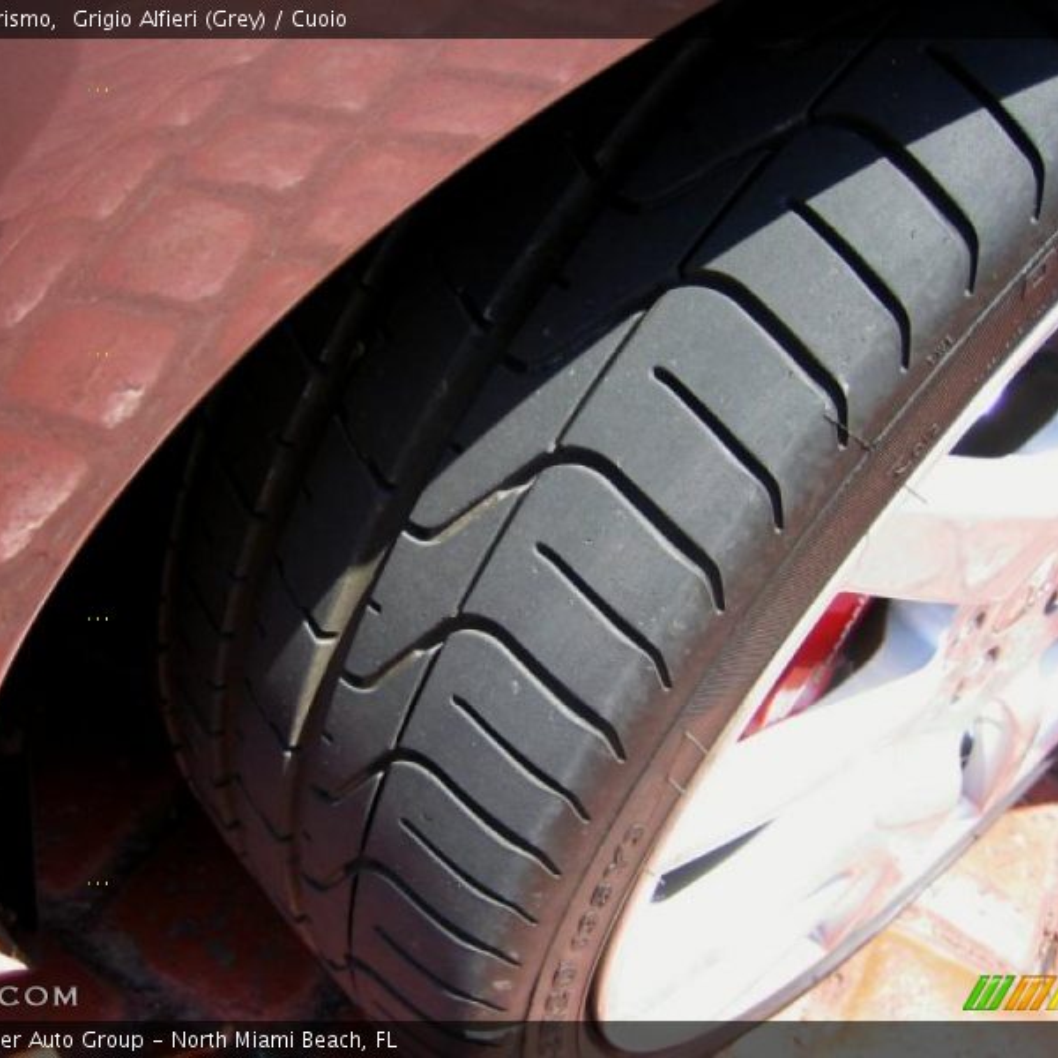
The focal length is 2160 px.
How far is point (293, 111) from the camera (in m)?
0.734
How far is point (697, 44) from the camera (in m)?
0.781
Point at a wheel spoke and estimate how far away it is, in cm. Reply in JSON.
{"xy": [984, 522], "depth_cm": 94.2}
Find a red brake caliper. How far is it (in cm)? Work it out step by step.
Pixel: (812, 663)
Edge pixels: (746, 737), (863, 595)
Span in the image = √((863 - 746)² + (737 - 595)²) = 184 px
Actual span ≈ 8.7 cm
Depth = focal length · actual span / span in the image = 2160 · 8.7 / 184 = 102.1 cm
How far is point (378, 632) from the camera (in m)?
0.841
